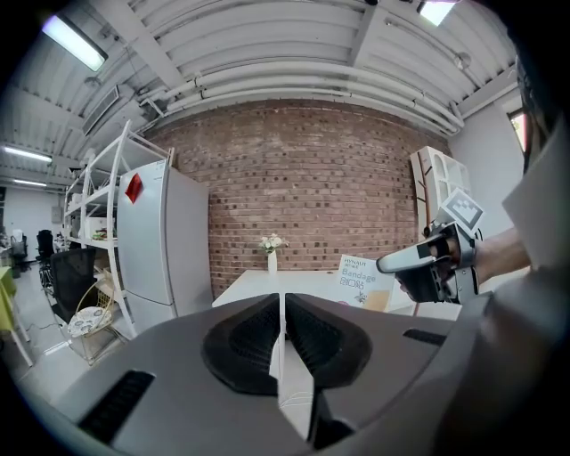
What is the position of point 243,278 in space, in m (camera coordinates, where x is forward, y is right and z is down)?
(1.005, -0.309, 0.390)

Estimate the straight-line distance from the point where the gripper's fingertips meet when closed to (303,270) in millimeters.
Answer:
1145

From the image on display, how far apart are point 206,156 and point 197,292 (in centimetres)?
131.8

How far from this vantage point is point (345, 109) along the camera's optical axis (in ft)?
3.830

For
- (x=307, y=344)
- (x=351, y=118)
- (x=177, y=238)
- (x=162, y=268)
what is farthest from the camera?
(x=351, y=118)

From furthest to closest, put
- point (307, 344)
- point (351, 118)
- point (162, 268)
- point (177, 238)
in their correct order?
point (351, 118), point (177, 238), point (162, 268), point (307, 344)

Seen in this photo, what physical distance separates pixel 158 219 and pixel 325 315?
89.4 centimetres

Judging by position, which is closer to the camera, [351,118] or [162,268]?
[162,268]

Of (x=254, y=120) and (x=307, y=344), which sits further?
(x=254, y=120)

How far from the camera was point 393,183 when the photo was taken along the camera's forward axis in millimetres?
1162

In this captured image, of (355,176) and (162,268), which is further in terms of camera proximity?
(355,176)

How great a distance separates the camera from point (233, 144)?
3.933 ft

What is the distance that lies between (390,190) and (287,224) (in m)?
1.151

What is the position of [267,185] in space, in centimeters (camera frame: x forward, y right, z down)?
(119.2, -13.9, -39.5)

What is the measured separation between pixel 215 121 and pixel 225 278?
67.99 inches

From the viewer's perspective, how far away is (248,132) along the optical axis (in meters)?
1.194

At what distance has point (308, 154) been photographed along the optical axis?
1.180 meters

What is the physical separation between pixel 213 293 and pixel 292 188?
130.8 centimetres

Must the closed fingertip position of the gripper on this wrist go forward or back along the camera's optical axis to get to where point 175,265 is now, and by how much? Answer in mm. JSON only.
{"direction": "forward", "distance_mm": 599}

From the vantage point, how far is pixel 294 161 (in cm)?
118.4

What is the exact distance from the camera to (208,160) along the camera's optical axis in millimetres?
1208

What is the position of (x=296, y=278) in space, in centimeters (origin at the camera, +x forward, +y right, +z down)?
(103.4, 10.6, 39.5)

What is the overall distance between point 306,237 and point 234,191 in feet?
2.605

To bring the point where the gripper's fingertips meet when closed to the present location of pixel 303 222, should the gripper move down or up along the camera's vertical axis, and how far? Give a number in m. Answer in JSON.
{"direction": "up", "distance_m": 0.113}

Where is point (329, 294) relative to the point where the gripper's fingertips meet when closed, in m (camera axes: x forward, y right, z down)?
(0.656, 0.279, 0.355)

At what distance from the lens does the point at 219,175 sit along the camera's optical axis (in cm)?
120.4

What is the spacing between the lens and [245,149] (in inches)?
47.06
